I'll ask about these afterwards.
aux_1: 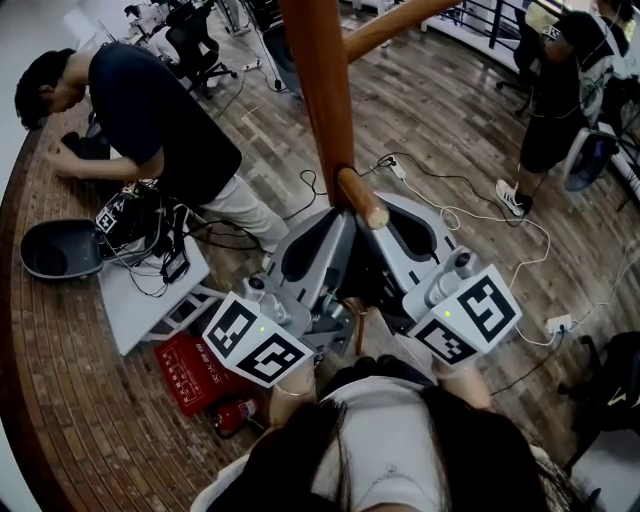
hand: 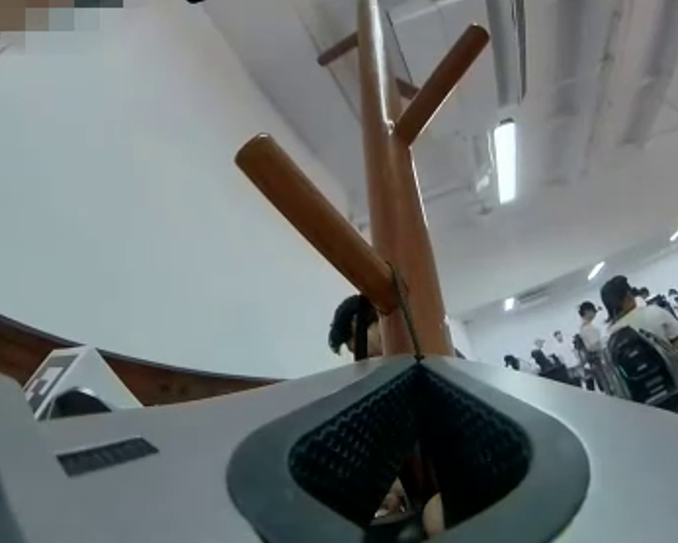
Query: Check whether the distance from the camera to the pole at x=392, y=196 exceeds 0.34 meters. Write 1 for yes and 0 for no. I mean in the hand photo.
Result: 0
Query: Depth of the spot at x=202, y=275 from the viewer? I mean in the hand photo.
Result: 1.14 meters
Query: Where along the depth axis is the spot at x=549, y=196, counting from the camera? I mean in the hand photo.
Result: 3.23 meters
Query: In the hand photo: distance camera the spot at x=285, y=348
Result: 1.47 meters
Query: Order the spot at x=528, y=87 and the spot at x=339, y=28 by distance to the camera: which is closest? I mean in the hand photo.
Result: The spot at x=339, y=28
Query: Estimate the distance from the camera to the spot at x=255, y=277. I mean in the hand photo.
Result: 1.41 meters
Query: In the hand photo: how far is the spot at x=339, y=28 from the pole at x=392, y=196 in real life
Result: 2.07 meters
